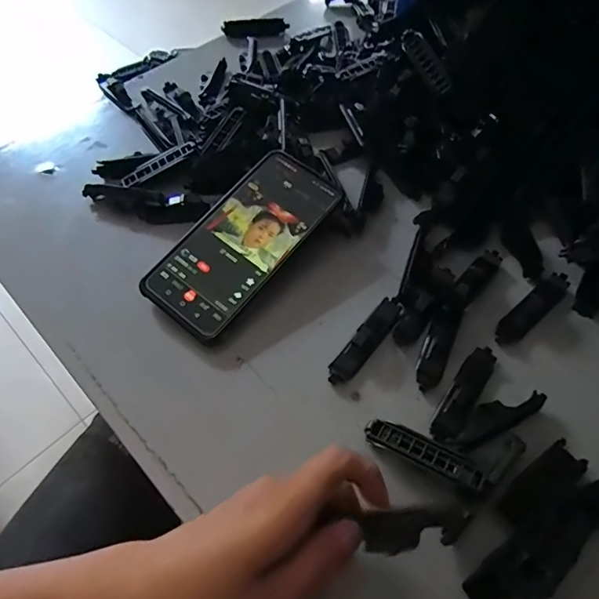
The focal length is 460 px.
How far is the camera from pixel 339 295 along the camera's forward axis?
369 mm

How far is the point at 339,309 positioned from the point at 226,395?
0.109 meters

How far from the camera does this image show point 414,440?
294 mm

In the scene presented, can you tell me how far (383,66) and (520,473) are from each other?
371mm

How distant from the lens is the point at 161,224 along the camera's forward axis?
41.2cm

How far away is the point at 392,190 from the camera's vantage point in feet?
1.390

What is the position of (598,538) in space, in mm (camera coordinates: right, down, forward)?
(171, 137, 266)

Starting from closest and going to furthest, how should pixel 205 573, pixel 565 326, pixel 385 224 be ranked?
pixel 205 573
pixel 565 326
pixel 385 224

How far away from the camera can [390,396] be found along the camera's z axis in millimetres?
326

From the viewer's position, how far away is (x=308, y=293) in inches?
14.28

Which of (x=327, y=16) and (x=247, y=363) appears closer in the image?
(x=247, y=363)

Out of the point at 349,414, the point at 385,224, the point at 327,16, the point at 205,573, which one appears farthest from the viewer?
the point at 327,16

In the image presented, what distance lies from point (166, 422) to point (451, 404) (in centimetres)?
19.4

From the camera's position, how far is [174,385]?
32.9 cm

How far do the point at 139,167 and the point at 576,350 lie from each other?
0.397 metres

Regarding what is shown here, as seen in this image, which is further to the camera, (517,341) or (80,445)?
(80,445)

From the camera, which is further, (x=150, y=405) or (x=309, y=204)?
(x=309, y=204)

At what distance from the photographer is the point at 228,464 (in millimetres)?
300

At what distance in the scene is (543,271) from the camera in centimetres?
37.4

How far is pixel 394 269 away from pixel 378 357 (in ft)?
0.277

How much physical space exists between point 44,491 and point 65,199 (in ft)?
0.888

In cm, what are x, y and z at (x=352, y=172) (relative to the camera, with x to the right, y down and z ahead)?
(5.0, -12.0, 43.7)

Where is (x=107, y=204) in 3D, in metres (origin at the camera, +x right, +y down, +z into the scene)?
(-0.175, -0.087, 0.424)
